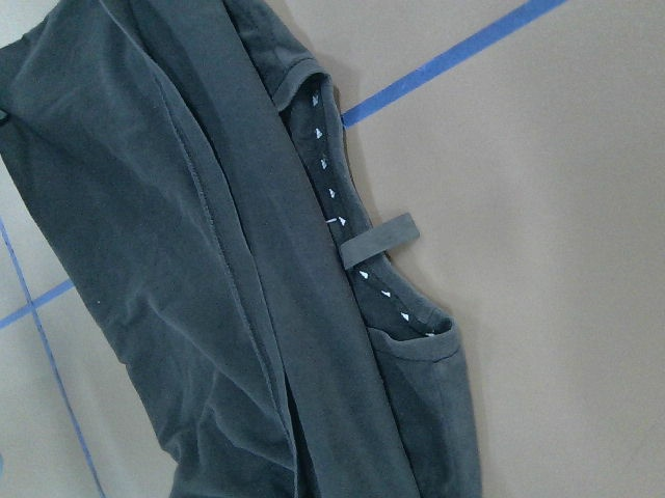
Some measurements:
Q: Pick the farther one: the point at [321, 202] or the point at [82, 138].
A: the point at [82, 138]
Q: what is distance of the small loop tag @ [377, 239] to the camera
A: approximately 30 cm
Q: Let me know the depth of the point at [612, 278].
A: approximately 25 cm
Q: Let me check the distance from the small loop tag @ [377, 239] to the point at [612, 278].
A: approximately 13 cm
